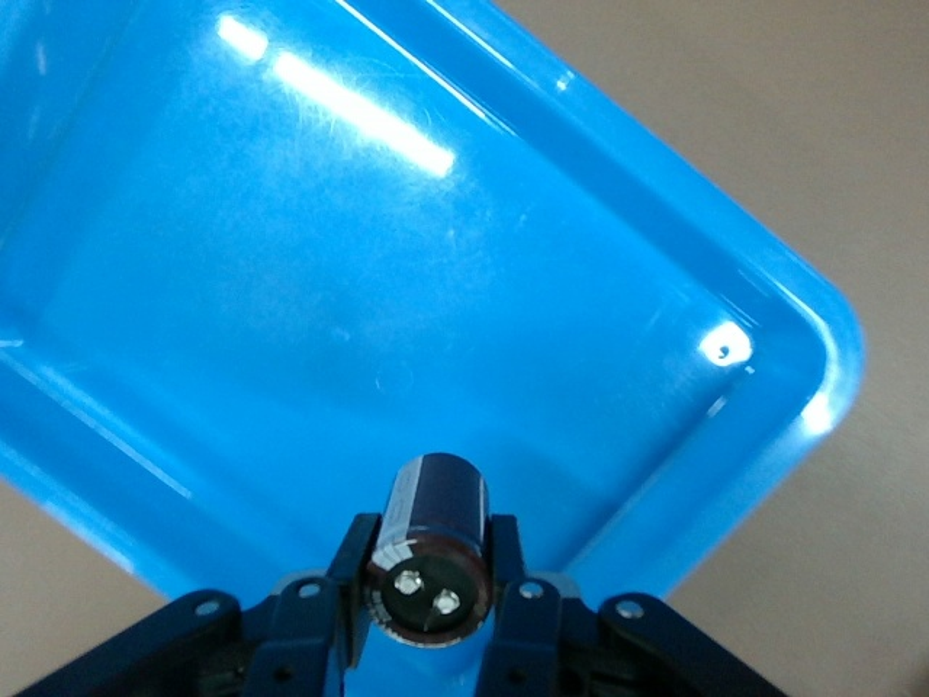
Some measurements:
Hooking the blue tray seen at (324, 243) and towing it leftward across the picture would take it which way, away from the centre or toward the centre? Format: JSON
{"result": "away from the centre"}

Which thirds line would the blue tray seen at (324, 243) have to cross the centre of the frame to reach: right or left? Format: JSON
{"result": "right"}

